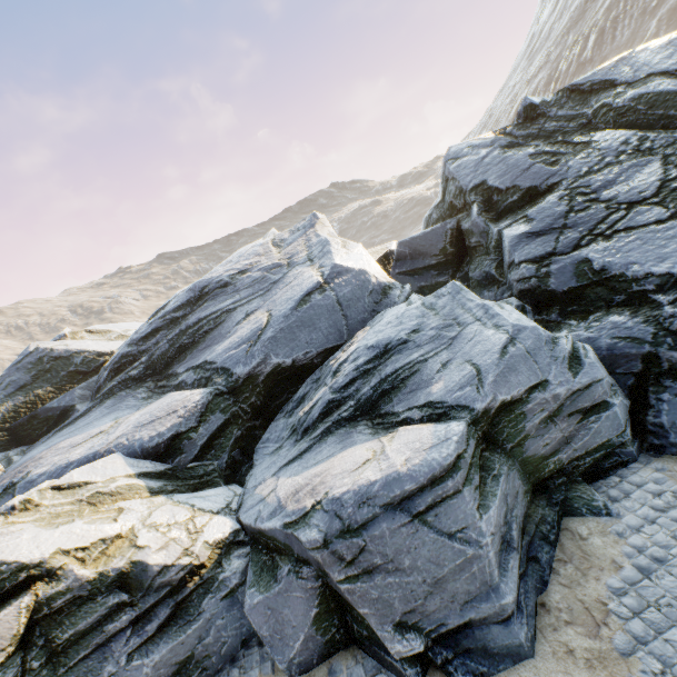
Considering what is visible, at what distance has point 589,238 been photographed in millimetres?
7538

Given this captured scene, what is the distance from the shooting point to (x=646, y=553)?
188 inches

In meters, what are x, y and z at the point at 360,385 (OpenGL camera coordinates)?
(0.47, -0.97, -7.41)

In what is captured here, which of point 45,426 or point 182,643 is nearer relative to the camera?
point 182,643

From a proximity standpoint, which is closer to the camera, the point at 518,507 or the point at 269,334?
the point at 518,507

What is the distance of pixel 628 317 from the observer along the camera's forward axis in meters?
6.52

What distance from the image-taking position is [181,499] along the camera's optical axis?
23.2ft

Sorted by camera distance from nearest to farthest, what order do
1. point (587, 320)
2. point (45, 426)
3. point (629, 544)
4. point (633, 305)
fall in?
point (629, 544), point (633, 305), point (587, 320), point (45, 426)

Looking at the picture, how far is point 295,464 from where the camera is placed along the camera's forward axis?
693 cm

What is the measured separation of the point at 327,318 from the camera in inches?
394

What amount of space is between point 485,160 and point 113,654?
48.0ft

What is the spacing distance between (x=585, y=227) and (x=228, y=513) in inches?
380

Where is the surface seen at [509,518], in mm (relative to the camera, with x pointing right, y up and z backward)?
(2408, -2529, -4985)

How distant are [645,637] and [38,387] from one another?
20.9 meters

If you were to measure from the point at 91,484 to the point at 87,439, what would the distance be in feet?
12.1

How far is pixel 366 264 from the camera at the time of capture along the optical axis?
1144 cm

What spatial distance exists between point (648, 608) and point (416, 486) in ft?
9.87

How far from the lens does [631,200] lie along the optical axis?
7434 mm

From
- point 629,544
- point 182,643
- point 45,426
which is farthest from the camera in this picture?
point 45,426

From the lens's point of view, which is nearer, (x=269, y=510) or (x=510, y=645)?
(x=510, y=645)

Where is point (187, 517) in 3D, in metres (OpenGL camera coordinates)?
(-2.82, -3.34, -6.64)

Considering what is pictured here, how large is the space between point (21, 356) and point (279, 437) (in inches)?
606

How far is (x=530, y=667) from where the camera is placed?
13.5ft
